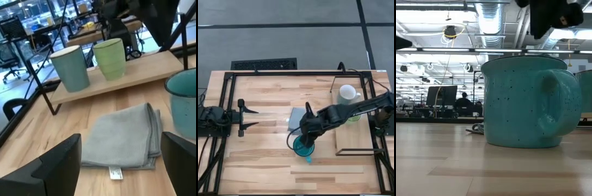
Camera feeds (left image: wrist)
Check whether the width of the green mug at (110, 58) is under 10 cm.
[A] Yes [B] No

A

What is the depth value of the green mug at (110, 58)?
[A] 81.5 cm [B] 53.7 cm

B

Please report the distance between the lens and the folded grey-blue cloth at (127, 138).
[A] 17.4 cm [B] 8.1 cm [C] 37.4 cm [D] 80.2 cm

C

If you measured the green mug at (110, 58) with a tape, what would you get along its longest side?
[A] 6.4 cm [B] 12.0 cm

B

